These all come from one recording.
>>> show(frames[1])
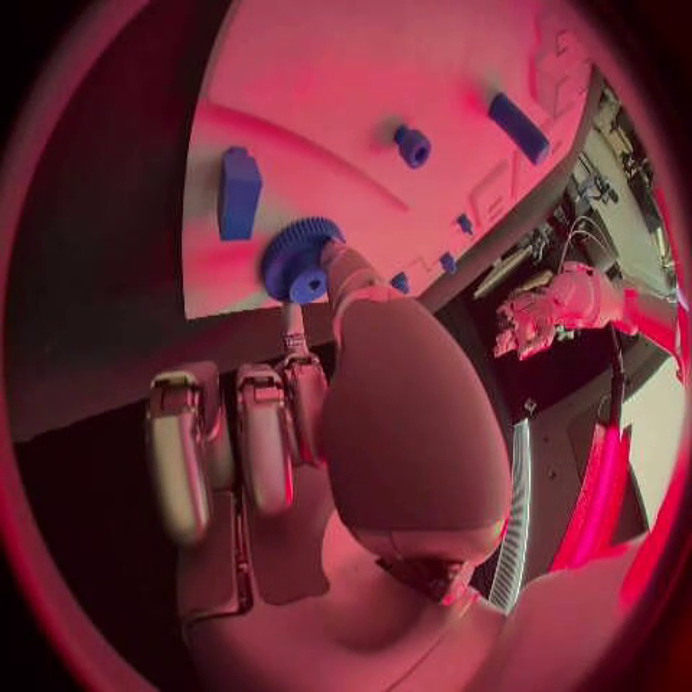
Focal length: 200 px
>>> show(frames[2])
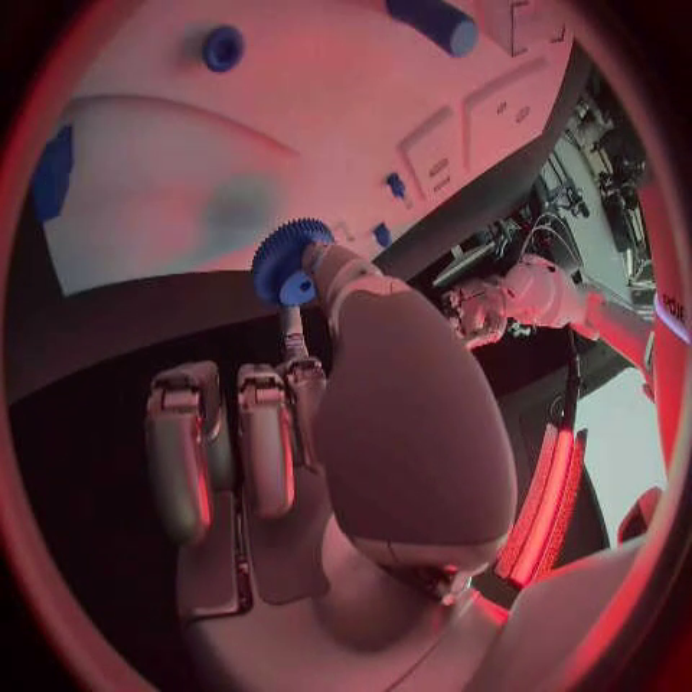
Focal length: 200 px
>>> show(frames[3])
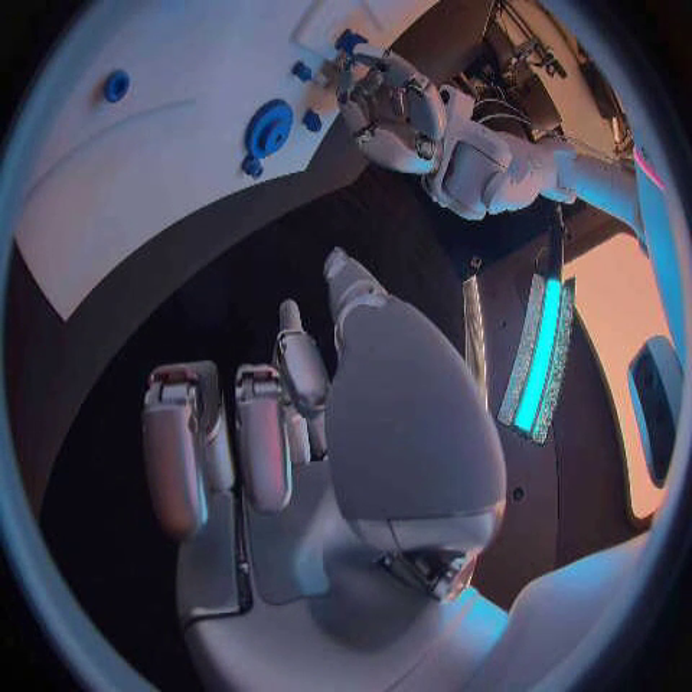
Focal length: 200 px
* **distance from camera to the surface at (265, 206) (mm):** 326
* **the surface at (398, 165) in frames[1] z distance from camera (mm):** 84
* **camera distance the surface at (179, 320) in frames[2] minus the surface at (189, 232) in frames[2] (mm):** 83
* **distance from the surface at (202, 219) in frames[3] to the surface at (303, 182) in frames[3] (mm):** 253
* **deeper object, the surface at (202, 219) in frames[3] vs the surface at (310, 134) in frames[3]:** surface at (310, 134) in frames[3]
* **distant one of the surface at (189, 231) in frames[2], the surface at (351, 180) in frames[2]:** surface at (351, 180) in frames[2]
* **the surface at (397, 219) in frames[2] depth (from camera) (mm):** 244
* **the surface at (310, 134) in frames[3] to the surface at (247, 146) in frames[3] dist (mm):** 132
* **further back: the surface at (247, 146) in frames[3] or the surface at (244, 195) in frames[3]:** surface at (244, 195) in frames[3]
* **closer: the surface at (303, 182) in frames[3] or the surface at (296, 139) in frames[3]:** surface at (296, 139) in frames[3]
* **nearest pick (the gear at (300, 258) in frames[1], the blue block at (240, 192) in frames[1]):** blue block
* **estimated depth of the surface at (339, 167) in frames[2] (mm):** 124
